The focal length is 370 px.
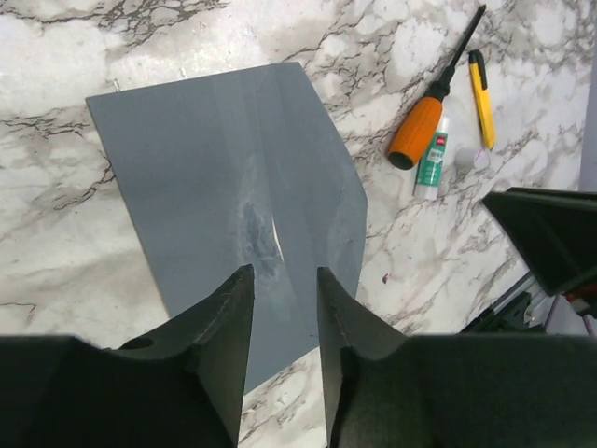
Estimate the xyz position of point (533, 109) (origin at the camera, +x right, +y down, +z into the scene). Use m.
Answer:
(0.287, -0.147, 0.448)

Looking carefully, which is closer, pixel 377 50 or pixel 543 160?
pixel 377 50

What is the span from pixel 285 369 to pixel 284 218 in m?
0.13

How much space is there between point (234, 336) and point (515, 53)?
0.45 meters

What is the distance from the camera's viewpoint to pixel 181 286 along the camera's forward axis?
0.23 metres

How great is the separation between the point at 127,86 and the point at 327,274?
0.481ft

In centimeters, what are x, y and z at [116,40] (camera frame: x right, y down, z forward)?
(-9.3, -9.4, 18.2)

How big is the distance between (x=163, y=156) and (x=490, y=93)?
0.35m

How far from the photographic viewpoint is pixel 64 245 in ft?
0.62

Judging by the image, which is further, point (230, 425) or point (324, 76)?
point (324, 76)

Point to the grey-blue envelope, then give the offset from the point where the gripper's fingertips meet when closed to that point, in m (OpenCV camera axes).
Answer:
(205,159), offset (-0.051, -0.061, 0.072)

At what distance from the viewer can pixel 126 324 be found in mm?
215

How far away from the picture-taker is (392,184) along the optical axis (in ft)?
1.07

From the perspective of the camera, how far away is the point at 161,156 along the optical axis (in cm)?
20.6

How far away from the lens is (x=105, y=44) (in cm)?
18.0

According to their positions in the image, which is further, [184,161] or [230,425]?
[184,161]

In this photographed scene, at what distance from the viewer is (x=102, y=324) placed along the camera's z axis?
20.8 cm

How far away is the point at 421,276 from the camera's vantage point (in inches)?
15.09
